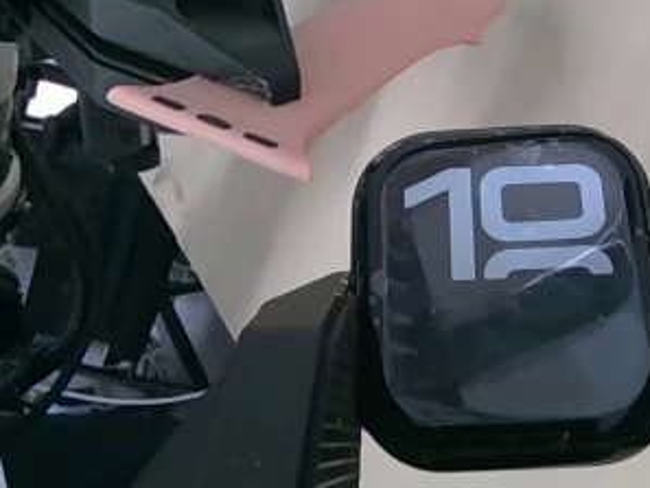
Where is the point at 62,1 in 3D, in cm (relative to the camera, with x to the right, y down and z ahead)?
(-3.9, -3.6, 13.2)

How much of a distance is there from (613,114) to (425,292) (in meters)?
0.101

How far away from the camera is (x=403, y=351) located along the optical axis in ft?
0.300

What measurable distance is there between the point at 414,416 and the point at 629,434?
0.021m

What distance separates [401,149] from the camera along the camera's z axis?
10.1cm

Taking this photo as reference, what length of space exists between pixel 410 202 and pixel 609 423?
0.106 feet

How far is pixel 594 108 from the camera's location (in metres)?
0.180

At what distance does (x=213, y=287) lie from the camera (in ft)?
1.146

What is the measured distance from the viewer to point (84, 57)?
133mm

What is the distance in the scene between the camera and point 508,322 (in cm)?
9.1

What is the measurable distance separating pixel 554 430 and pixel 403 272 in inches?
0.93

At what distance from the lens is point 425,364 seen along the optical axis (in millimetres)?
90

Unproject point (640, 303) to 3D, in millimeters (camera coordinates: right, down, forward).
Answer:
(34, 6, 90)

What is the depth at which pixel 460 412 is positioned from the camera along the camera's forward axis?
0.087m

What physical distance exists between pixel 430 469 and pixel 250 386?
0.025m

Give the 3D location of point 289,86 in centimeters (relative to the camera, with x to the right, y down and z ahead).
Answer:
(-0.5, -2.2, 12.1)

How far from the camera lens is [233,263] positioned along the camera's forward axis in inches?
13.20
